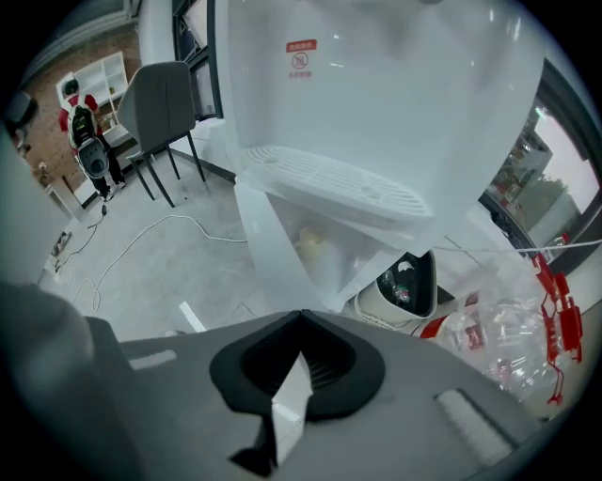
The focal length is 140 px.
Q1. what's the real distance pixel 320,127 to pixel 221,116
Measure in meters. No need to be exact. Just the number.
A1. 1.41

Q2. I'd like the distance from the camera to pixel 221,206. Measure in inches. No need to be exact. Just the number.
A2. 31

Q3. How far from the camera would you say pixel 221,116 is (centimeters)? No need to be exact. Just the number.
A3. 91

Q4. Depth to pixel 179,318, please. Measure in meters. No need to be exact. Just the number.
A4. 0.41

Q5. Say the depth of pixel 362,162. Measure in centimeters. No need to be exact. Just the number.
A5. 13

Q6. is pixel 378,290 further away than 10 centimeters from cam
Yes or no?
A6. Yes.

